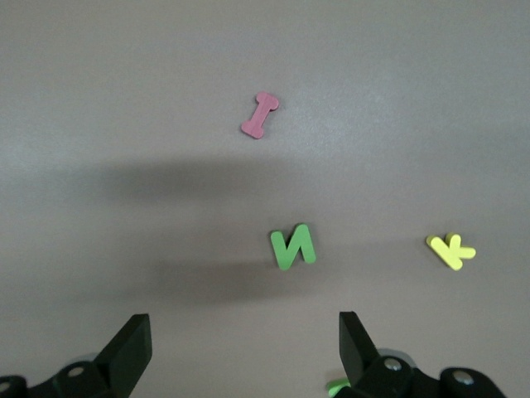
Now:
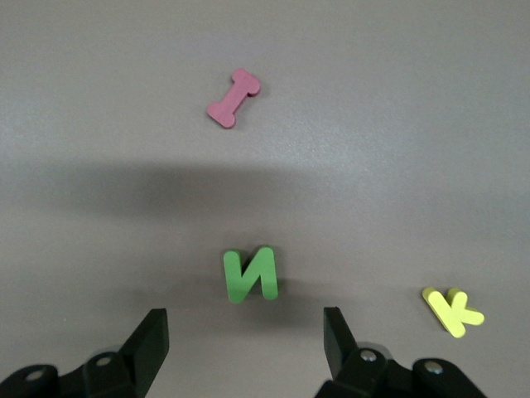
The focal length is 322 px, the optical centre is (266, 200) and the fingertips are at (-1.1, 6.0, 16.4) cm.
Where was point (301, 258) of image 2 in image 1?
[329, 228]
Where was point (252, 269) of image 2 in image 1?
[293, 242]
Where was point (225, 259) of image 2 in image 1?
[272, 238]
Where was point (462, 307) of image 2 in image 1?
[458, 246]
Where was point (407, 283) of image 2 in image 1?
[414, 235]
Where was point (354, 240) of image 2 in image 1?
[367, 209]
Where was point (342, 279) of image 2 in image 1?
[363, 239]
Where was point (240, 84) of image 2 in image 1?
[263, 104]
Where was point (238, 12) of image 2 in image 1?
[252, 47]
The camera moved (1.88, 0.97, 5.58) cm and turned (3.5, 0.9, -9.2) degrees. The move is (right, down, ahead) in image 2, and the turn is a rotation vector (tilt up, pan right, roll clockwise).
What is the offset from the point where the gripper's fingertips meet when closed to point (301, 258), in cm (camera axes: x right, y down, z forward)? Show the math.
In image 1: (329, 228)
Lens distortion: small
Without the rotation = (329, 228) rotated by (-3.5, -0.9, 9.2) degrees = (317, 257)
Disparity in x = 317 - 301 = 16 px
Pixels from centre = 317 - 266 = 51 px
Depth = (focal length × move right - pixels from centre × move ahead) / disparity = (322 × 1.88 - 51 × 5.58) / 16 = (605.36 - 284.58) / 16 = 320.78 / 16 = 20.0 cm
Right of the camera = (x - centre x) × depth / focal length = (301 - 266) × 20.0 / 322 = 2.2 cm
Down from the camera = (y - centre y) × depth / focal length = (258 - 200) × 20.0 / 322 = 3.6 cm
From the fingertips = (right, down, depth) - fingertips = (2.2, 3.6, 20.0) - (-1.1, 6.0, 16.4) = (3.3, -2.4, 3.6) cm
Would closing now pinch that exact spot? no
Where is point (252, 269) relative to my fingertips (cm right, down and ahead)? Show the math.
In image 1: (293, 242)
Lens distortion: small
Without the rotation = (293, 242) rotated by (-3.5, -0.9, 9.2) degrees = (279, 265)
Disparity in x = 279 - 252 = 27 px
Pixels from centre = 279 - 266 = 13 px
Depth = (focal length × move right - pixels from centre × move ahead) / disparity = (322 × 1.88 - 13 × 5.58) / 27 = (605.36 - 72.54) / 27 = 532.82 / 27 = 19.7 cm
Right of the camera = (x - centre x) × depth / focal length = (252 - 266) × 19.7 / 322 = -0.9 cm
Down from the camera = (y - centre y) × depth / focal length = (269 - 200) × 19.7 / 322 = 4.2 cm
From the fingertips = (right, down, depth) - fingertips = (-0.9, 4.2, 19.7) - (-1.1, 6.0, 16.4) = (0.2, -1.8, 3.3) cm
Would closing now pinch that exact spot? no
